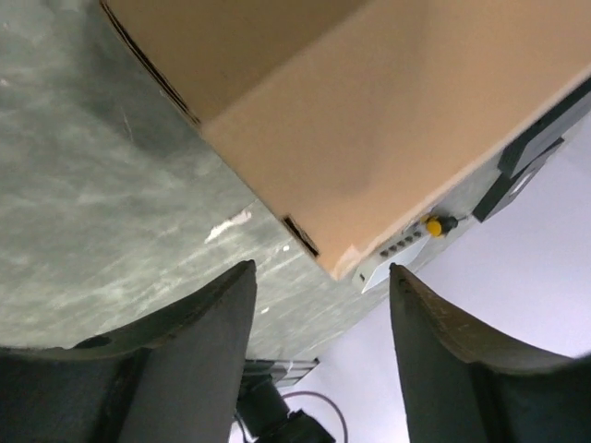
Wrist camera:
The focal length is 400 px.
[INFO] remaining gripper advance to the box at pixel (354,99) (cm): 2.4
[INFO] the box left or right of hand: right
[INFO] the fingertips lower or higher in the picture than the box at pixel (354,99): lower
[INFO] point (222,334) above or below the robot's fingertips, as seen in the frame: below
